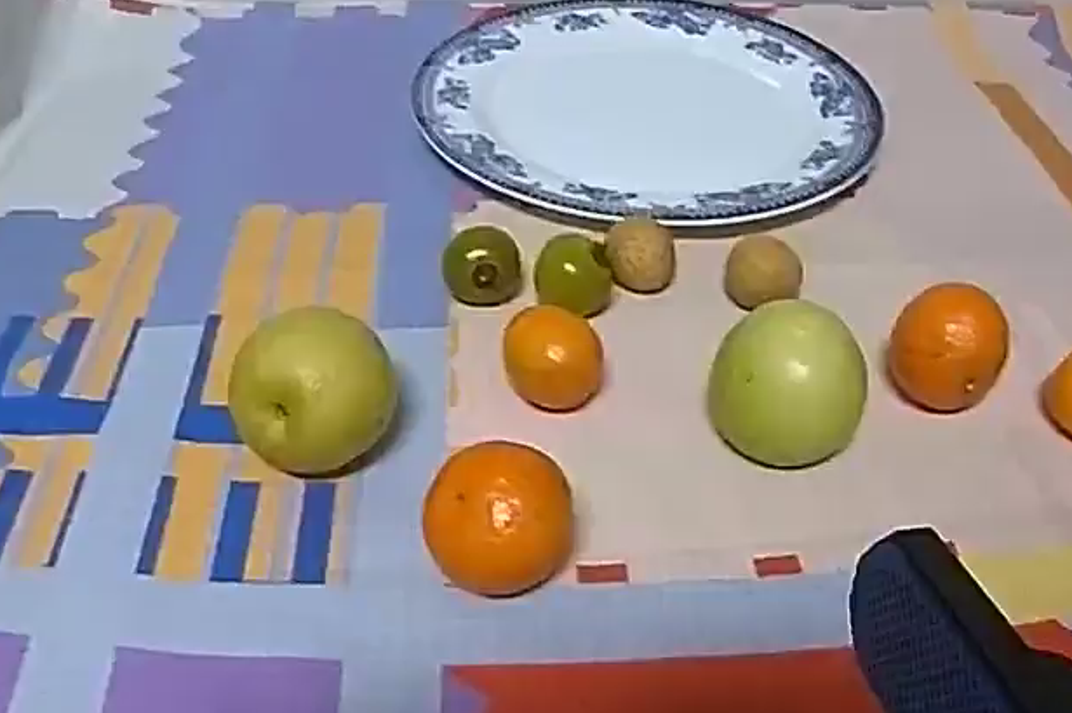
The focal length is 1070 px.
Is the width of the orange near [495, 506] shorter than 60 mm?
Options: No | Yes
Yes
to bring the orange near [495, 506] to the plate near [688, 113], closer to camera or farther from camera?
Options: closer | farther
farther
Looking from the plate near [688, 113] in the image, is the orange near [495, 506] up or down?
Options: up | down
down
